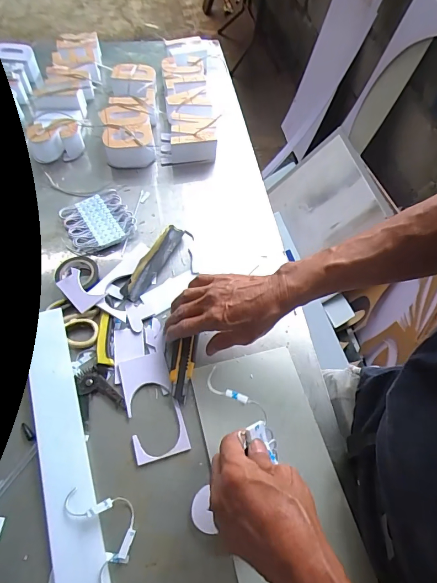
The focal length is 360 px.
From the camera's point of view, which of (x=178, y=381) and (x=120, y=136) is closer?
(x=178, y=381)

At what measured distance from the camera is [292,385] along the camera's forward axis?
1.561 feet

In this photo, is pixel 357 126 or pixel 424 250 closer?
pixel 424 250

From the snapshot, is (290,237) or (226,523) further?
(290,237)

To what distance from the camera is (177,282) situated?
0.541 m

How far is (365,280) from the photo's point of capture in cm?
39.5

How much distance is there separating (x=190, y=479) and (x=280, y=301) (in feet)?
0.745

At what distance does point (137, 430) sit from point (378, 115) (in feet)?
4.298

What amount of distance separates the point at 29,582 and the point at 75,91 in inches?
29.27

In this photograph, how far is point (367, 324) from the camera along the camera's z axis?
128.5cm

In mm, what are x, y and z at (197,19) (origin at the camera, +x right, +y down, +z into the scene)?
(-134, -1770, 2360)

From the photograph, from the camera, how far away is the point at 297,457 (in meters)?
0.426

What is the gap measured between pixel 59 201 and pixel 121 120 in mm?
185

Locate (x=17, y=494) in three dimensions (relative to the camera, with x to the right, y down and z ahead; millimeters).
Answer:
(-224, 227, 405)

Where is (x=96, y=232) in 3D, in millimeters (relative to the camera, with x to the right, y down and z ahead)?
(-190, -92, 566)

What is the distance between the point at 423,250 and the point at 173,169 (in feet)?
1.501

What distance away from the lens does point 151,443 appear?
43.1 centimetres

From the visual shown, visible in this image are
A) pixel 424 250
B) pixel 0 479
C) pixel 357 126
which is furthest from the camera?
pixel 357 126

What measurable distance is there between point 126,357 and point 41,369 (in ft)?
0.339

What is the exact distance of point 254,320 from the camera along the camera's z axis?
0.414 metres

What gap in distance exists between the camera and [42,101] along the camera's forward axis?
687 millimetres

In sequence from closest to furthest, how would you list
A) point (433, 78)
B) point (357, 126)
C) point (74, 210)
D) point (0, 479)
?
point (0, 479), point (74, 210), point (433, 78), point (357, 126)

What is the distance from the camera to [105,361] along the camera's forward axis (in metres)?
0.470
